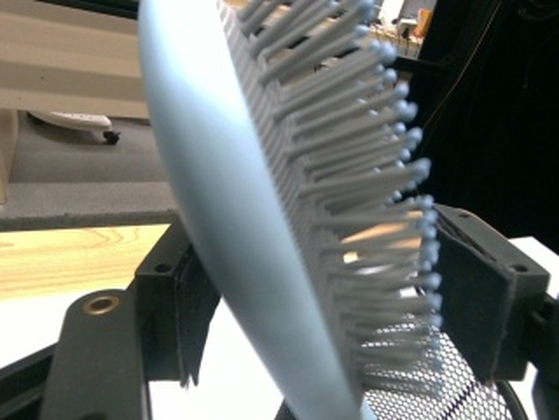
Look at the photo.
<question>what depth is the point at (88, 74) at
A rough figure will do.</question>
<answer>The depth is 43 inches.</answer>
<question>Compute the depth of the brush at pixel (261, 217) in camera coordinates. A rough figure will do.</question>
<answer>Approximately 2 inches.</answer>
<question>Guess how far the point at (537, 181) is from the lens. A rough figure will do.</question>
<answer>Estimated at 49 inches.</answer>
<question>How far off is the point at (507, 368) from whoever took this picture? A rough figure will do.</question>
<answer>Roughly 3 inches.</answer>
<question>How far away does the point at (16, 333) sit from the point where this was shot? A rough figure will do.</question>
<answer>The camera is 9 inches from the point at (16, 333).</answer>
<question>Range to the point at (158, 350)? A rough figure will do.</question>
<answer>3 inches or so.</answer>
